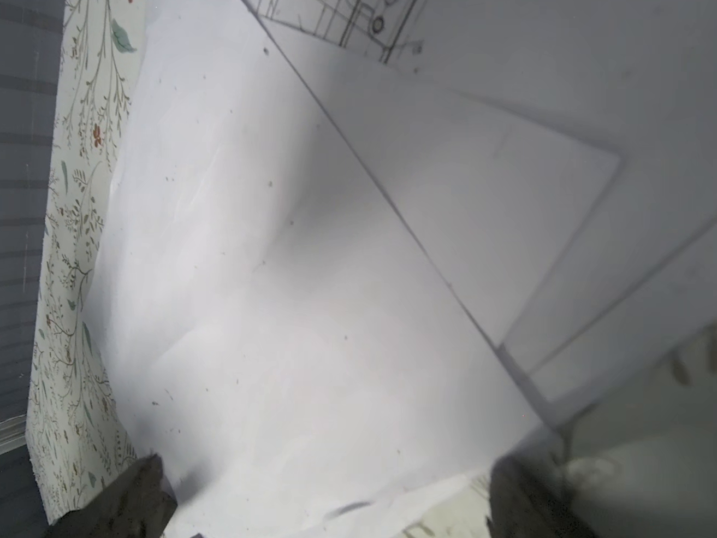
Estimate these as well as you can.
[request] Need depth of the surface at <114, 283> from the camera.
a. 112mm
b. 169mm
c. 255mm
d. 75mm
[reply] c
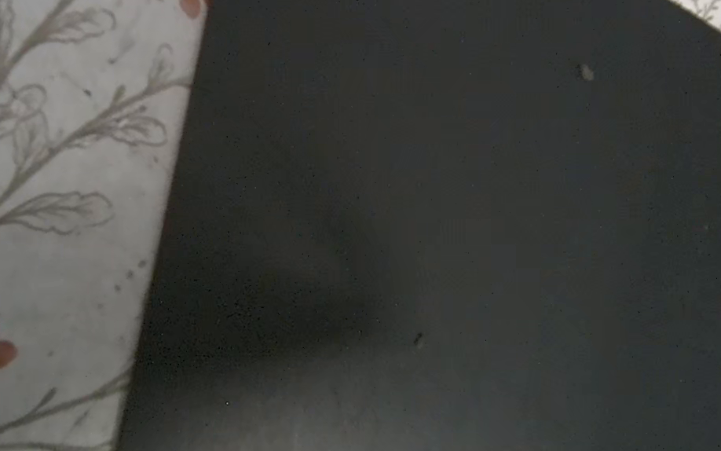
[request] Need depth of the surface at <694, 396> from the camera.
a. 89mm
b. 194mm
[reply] b
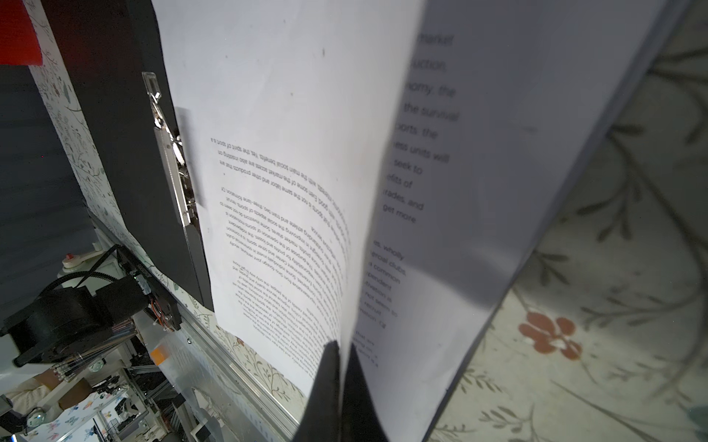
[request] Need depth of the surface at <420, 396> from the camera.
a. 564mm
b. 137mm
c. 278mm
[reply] b
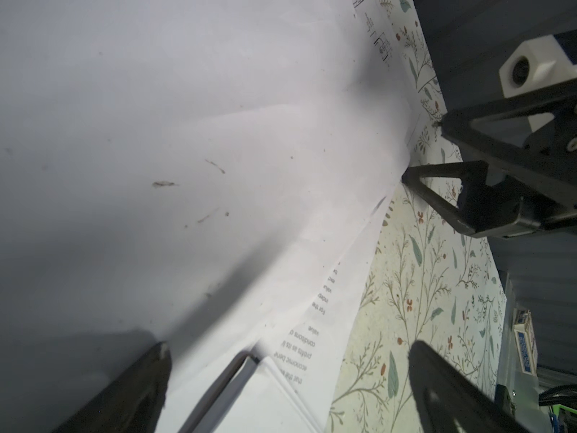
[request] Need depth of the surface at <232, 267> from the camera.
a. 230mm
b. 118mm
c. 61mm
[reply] b
